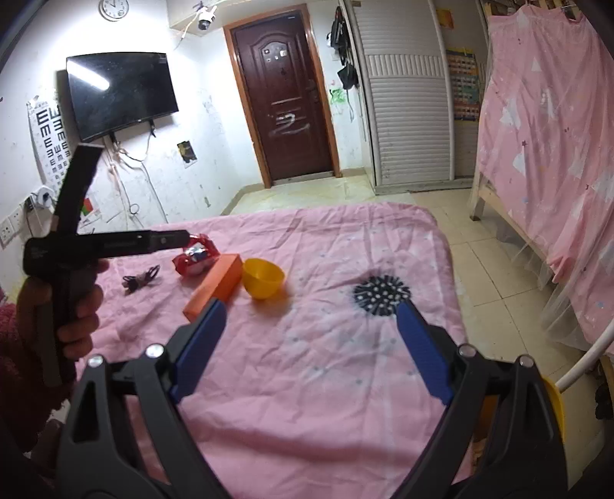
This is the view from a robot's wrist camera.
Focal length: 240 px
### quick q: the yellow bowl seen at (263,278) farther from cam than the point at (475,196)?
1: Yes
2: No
2: No

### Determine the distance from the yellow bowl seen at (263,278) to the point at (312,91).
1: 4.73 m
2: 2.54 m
2: 2.54 m

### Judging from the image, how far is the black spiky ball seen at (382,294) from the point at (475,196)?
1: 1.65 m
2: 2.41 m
1: 1.65 m

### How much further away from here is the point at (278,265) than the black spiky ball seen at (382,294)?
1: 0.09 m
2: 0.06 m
2: 0.06 m

